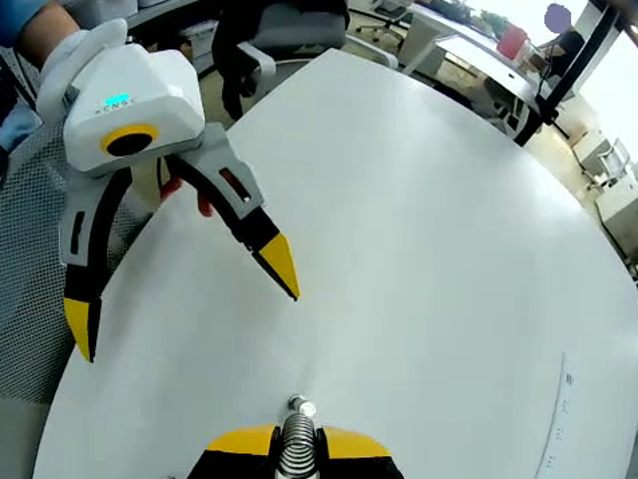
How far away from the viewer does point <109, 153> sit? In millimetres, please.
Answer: It's 105 millimetres away.
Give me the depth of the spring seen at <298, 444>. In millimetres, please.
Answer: 85 millimetres or so.
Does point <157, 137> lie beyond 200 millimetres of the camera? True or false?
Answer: false
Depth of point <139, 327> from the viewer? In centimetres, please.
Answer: That's 21 centimetres.
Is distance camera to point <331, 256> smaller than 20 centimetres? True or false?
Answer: false
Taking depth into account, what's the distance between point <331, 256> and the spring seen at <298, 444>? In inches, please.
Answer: Straight line: 8 inches.
